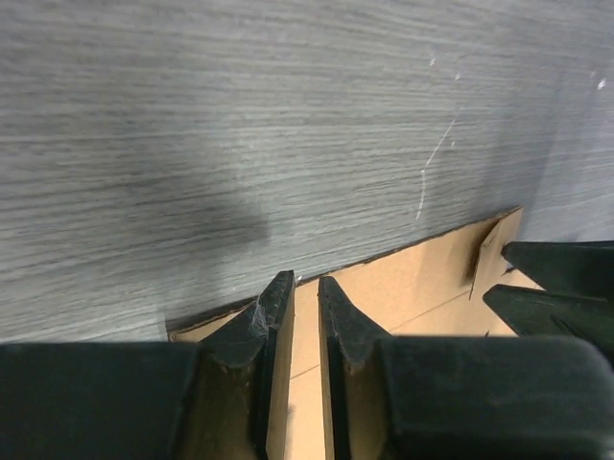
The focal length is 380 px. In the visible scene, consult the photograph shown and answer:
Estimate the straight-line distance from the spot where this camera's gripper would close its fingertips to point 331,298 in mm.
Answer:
41

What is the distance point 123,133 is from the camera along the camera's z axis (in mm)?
116

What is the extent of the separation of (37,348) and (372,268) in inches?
7.25

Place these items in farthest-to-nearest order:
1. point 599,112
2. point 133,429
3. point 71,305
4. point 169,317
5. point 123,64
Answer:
point 599,112
point 169,317
point 71,305
point 123,64
point 133,429

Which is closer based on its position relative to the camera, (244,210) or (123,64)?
(123,64)

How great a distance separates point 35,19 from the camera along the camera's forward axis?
0.311ft

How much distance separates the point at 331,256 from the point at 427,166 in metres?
0.070

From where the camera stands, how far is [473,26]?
17.5 cm

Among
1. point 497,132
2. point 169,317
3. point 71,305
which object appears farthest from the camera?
point 497,132

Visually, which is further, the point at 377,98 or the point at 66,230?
the point at 377,98

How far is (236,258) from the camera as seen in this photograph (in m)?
0.157

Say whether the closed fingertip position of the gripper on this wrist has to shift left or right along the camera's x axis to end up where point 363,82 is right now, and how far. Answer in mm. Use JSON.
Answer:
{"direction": "right", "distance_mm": 25}

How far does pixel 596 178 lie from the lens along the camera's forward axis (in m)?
0.323

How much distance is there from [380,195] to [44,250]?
0.462ft

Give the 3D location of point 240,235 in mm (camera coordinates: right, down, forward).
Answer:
(-27, 1, 154)

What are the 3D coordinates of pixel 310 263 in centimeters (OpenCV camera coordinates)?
(0.1, 1.5, 18.1)

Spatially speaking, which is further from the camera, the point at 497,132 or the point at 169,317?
the point at 497,132

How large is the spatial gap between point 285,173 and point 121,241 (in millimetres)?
66

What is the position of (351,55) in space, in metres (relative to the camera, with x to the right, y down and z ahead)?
(0.017, -0.070, 0.147)

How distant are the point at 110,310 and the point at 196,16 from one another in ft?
0.344

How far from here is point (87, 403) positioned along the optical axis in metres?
0.031

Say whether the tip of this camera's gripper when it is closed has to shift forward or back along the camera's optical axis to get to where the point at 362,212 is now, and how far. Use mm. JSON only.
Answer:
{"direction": "forward", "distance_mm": 37}

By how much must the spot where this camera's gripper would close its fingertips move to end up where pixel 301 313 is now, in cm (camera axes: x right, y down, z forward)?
(-0.1, 2.5, 4.3)

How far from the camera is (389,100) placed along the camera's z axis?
0.166 meters

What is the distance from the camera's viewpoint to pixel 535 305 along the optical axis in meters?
0.205

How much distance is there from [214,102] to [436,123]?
0.115 m

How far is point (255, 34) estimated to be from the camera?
12.5 centimetres
